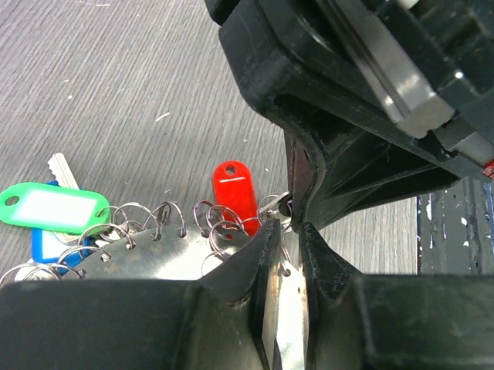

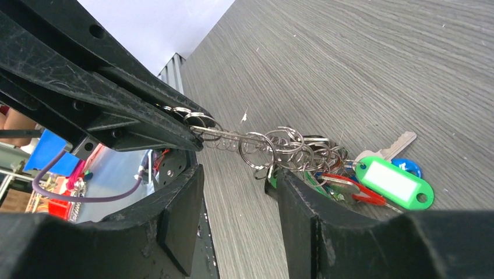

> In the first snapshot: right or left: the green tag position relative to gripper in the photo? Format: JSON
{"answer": "left"}
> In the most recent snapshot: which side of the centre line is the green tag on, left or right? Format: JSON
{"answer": "right"}
